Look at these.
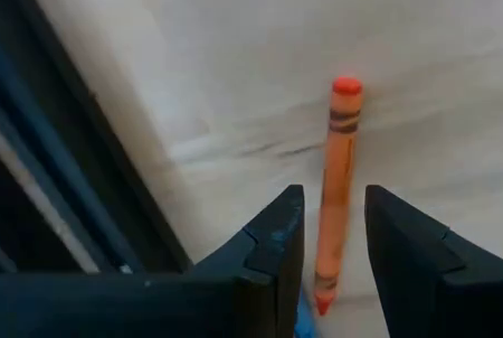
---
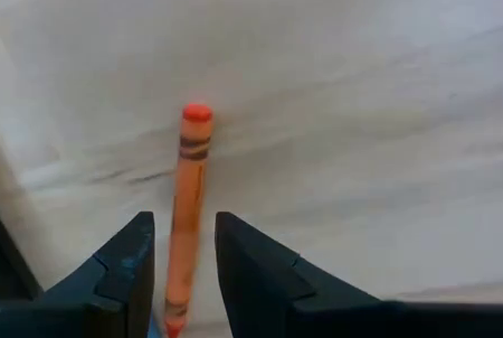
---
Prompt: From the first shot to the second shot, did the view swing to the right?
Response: yes

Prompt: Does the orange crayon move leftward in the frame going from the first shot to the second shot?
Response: yes

